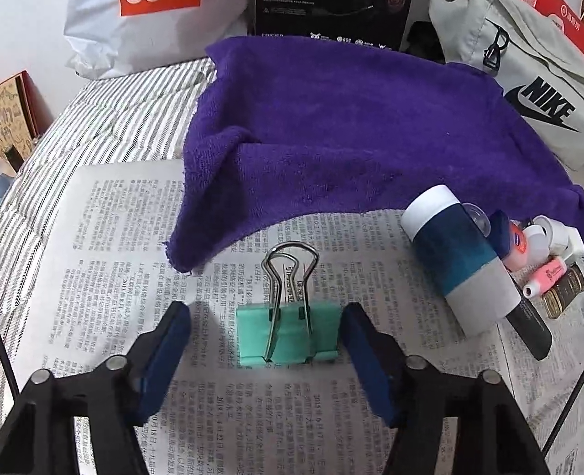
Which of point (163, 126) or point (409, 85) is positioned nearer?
point (163, 126)

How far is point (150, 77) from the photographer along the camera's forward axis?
251mm

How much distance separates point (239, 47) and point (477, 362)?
305 mm

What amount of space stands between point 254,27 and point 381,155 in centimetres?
29.8

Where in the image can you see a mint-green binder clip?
[286, 335]

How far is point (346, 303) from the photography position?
5.09 inches

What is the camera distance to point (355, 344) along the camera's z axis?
0.10 meters

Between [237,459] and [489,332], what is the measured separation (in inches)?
5.61

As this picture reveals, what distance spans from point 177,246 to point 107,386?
6.5cm

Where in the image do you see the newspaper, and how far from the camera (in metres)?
(124, 264), 0.125 metres

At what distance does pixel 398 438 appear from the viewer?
0.05 meters

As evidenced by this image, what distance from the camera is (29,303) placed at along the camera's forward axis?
4.07 inches

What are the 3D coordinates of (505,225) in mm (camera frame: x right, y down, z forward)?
(140, -7, 143)

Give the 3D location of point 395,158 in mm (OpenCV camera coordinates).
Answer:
(55, -41, 135)

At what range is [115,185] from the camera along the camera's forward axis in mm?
152

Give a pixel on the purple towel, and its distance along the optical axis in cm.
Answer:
[342, 131], 19.8 cm

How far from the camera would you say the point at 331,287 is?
133mm

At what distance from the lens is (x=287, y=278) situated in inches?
5.27

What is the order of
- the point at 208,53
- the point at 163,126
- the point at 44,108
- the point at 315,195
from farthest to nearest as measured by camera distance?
the point at 44,108 → the point at 208,53 → the point at 163,126 → the point at 315,195

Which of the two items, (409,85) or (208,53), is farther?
(409,85)
